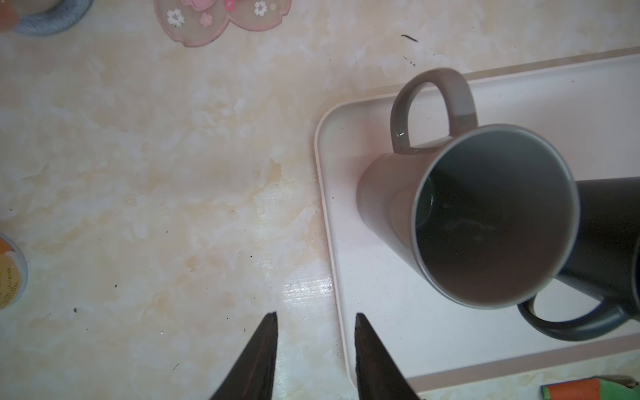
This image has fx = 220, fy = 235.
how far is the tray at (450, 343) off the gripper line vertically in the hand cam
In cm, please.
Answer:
down by 14cm
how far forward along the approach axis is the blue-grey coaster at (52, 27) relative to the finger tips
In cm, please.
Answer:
17cm
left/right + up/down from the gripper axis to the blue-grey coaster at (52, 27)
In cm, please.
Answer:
left by 22cm, then up by 12cm
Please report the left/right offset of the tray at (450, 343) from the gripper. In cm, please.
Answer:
right by 14cm
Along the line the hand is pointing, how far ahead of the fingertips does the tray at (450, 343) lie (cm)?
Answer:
8cm
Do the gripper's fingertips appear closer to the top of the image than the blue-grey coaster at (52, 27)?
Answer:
no
